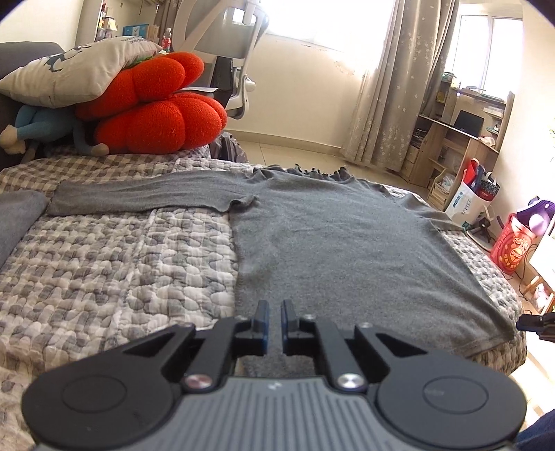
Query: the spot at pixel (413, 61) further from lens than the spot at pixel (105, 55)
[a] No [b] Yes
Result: b
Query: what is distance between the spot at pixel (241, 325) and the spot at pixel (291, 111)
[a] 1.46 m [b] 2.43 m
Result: b
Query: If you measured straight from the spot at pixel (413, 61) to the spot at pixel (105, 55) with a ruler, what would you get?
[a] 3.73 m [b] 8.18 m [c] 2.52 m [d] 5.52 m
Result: c
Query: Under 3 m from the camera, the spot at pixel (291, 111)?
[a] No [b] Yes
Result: b
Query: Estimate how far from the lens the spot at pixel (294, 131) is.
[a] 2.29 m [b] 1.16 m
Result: a
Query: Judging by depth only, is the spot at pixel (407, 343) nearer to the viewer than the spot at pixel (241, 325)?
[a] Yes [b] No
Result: a
